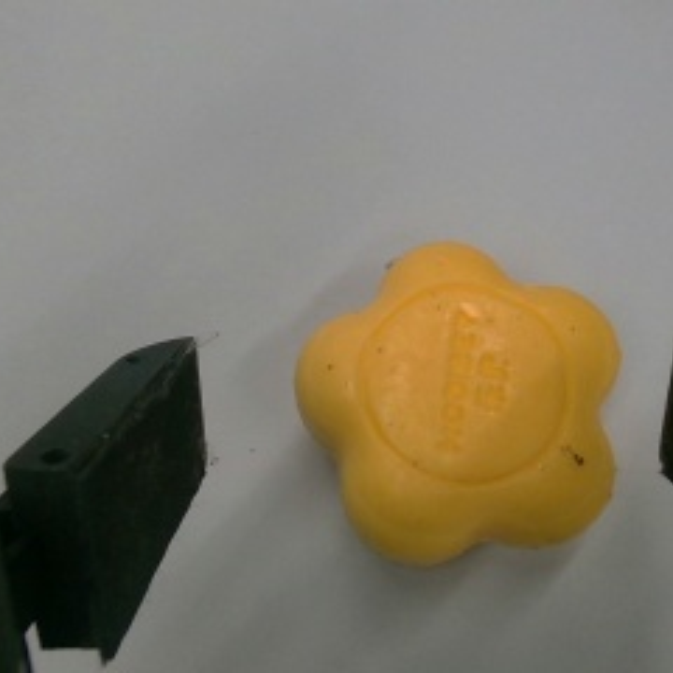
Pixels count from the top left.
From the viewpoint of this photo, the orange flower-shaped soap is 4 inches away.
